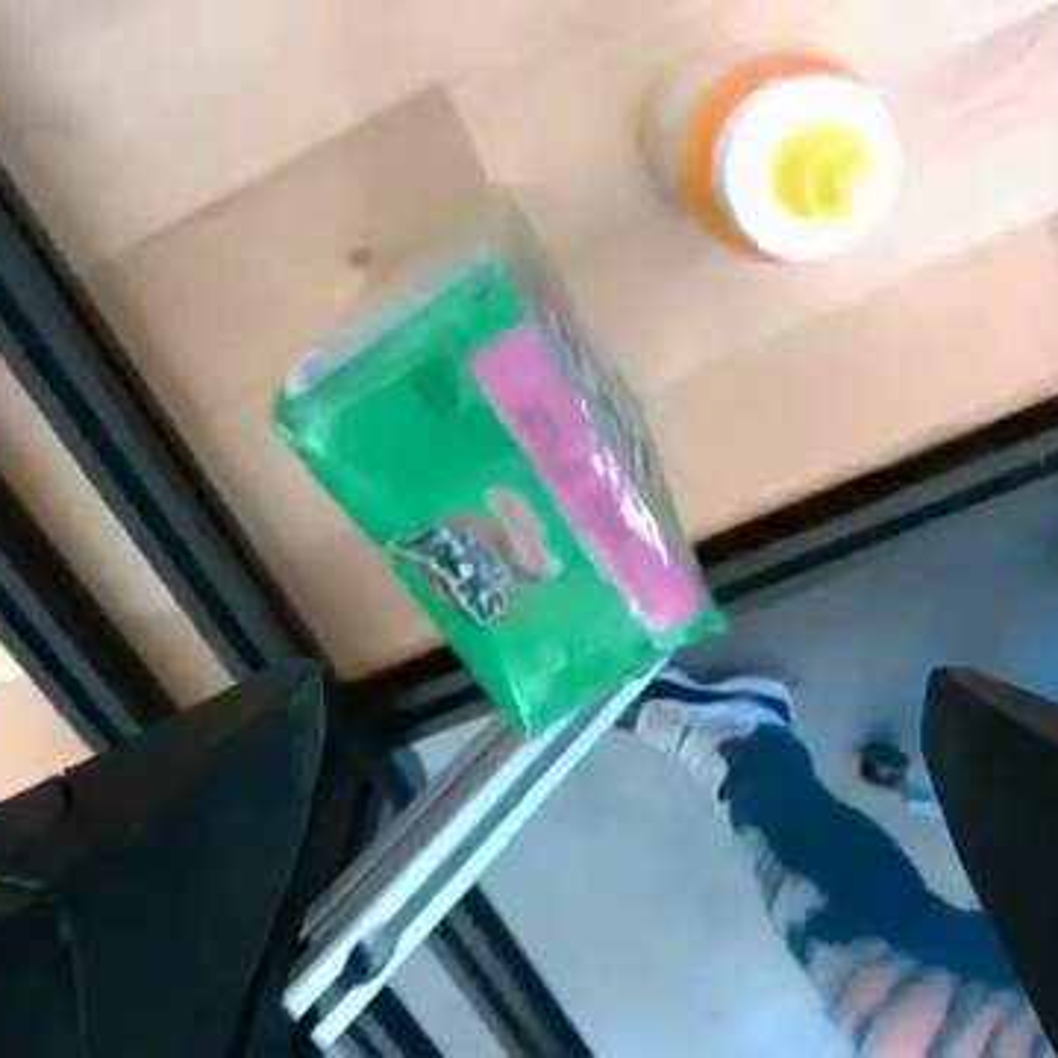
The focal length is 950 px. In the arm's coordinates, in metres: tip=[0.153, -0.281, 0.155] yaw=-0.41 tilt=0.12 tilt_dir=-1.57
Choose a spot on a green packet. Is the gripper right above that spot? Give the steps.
Green packet: pixel (459, 424)
Spot straight below the gripper: (586, 547)
Gap right in the picture: about -0.018 m
Gap up in the picture: about 0.019 m
Picture right, in the arm's axes = (cos(yaw), sin(yaw)) = (cos(-0.41), sin(-0.41)) = (0.917, -0.399)
Picture up, in the arm's axes = (-sin(yaw), cos(yaw)) = (0.399, 0.917)
Move = gap right * picture right + gap up * picture up = -0.018 * (0.917, -0.399) + 0.019 * (0.399, 0.917) = (-0.009, 0.025) m
New position = tip + move = (0.153, -0.281) + (-0.009, 0.025) = (0.144, -0.256) m
Length of the move = sqrt((-0.009)^2 + 0.025^2) = 0.027 m
Lined up (within 0.02 m)? 0.027 >= 0.02, so no
